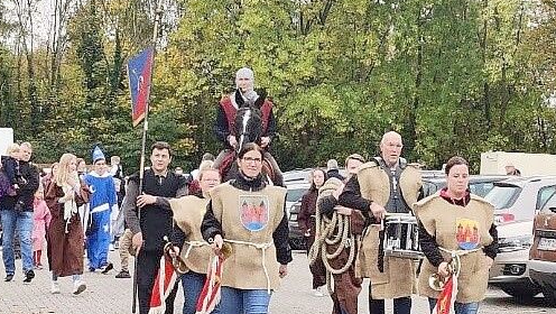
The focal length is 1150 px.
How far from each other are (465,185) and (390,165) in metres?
1.46

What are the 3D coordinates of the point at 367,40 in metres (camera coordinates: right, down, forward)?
(3.45, -4.50, 44.81)

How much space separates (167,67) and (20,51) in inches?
452

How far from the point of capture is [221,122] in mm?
11111

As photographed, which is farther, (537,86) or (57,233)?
(537,86)

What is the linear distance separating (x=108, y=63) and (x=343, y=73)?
40.6 feet

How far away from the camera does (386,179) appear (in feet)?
33.0

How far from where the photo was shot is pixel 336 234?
11313 millimetres

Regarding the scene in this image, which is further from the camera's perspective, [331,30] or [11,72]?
[11,72]

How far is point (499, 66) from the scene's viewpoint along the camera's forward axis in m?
45.5

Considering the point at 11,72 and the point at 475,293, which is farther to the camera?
the point at 11,72

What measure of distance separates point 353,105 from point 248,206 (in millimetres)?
35790

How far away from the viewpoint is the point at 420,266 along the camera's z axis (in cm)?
901

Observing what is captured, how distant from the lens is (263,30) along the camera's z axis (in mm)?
42898

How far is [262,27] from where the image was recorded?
42.8 metres

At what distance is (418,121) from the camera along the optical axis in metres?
46.7

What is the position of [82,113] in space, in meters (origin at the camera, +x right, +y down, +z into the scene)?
(-8.82, -1.95, 51.89)

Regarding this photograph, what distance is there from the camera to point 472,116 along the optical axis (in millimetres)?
49265

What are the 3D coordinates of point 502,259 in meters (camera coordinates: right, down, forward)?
(2.91, 1.33, 14.99)

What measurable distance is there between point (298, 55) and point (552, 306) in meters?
28.7

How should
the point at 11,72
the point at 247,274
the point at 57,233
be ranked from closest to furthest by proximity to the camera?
the point at 247,274, the point at 57,233, the point at 11,72

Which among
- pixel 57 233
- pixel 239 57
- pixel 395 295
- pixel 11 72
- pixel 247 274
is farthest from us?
pixel 11 72

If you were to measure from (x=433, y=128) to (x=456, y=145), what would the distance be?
287cm
